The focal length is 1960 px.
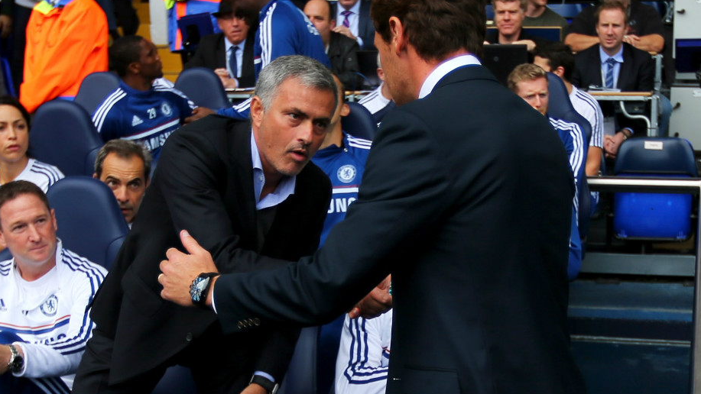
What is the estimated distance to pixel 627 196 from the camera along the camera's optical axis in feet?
32.0

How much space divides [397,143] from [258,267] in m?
0.83

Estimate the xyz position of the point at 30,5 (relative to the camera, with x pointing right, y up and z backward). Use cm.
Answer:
(-240, 144, -1469)

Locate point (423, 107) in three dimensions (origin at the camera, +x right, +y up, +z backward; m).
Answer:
(0.12, 0.15, -3.33)

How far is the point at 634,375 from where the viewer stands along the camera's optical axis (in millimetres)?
8195

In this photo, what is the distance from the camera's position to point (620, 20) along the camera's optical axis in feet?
41.4

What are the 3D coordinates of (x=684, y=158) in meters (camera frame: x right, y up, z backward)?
(1.75, 0.20, -10.23)

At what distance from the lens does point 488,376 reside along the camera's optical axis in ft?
10.9

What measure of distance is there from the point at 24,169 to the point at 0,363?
3.35 m

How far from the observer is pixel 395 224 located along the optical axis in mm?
3223

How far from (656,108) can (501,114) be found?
9104 millimetres

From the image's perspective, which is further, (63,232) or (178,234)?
(63,232)

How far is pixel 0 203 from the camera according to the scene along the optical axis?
6.72m

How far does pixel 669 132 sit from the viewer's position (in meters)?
14.0

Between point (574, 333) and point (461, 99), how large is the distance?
535 cm

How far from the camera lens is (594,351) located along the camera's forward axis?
8781 mm

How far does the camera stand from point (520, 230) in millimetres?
3319

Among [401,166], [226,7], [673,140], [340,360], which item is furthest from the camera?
[226,7]

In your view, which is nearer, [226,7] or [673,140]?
[673,140]

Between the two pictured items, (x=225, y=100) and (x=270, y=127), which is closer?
(x=270, y=127)

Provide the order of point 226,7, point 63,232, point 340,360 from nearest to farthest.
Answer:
point 340,360
point 63,232
point 226,7

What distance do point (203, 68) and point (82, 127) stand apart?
193 cm

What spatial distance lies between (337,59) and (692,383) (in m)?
9.21
